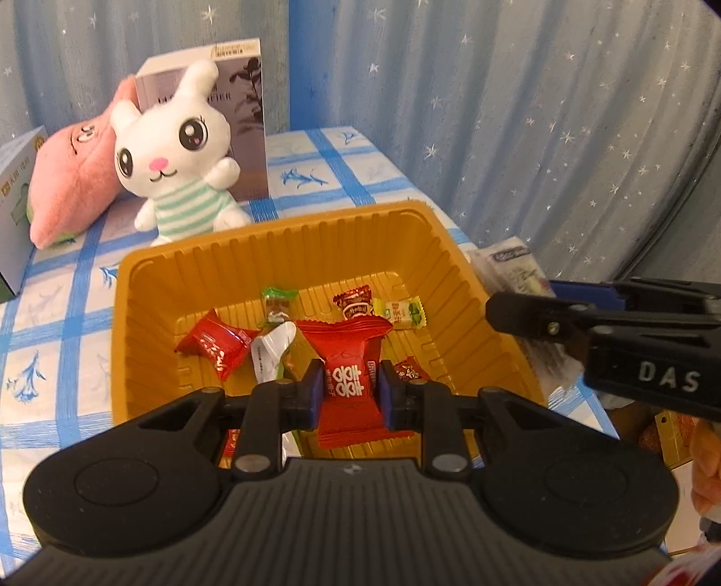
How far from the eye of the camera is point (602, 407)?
0.827 feet

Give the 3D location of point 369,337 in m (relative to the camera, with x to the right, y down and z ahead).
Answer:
(0.008, 0.023, 0.146)

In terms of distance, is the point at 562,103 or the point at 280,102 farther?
the point at 562,103

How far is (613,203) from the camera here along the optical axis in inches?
30.08

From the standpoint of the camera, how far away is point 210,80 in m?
0.253

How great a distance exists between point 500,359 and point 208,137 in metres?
0.299

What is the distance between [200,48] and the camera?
274mm

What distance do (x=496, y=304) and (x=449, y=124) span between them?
0.547m

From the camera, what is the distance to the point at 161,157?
24.4 centimetres

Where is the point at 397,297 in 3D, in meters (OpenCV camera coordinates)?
(0.042, 0.011, 0.312)

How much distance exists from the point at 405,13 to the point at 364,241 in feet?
1.379

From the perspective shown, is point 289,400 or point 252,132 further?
point 252,132

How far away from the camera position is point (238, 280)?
274 millimetres

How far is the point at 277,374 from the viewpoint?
23.0cm

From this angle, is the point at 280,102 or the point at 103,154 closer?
the point at 103,154

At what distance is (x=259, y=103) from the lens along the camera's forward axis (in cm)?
30.8

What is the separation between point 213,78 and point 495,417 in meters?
0.335
